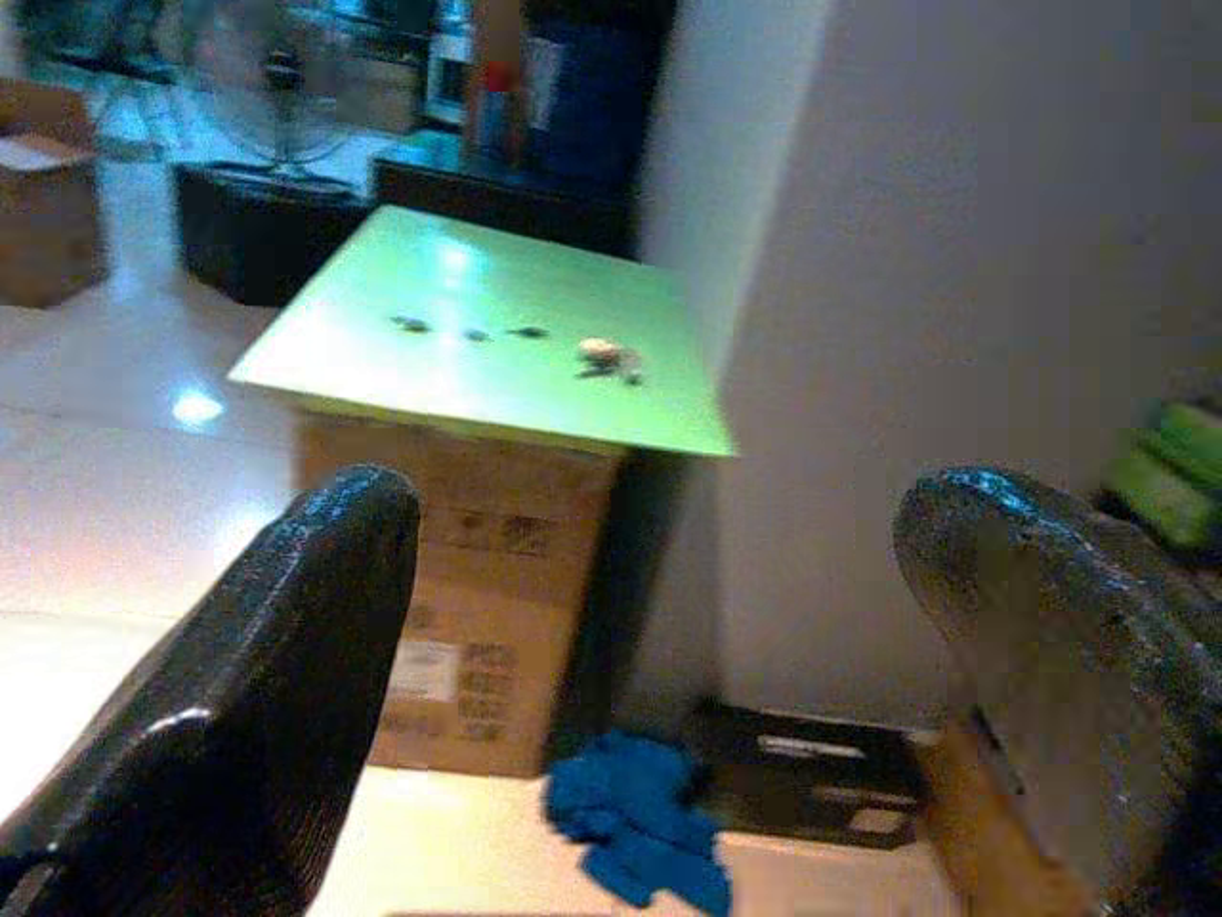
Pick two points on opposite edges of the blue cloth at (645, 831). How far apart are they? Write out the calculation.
True size ≈ 16.4 cm
Opposite edges: (582, 853), (703, 812)
Size in the image = √((703 - 582)² + (853 - 812)²) = 128 px
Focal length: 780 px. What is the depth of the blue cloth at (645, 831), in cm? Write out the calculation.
Depth = focal length · true size / size in the image = 780 · 16.4 / 128 = 99.9 cm
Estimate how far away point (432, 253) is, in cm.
102.0
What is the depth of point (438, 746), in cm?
94.2
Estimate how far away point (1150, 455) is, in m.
0.853
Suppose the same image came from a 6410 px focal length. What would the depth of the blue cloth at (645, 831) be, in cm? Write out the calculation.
Depth = focal length · true size / size in the image = 6410 · 16.4 / 128 = 821.3 cm
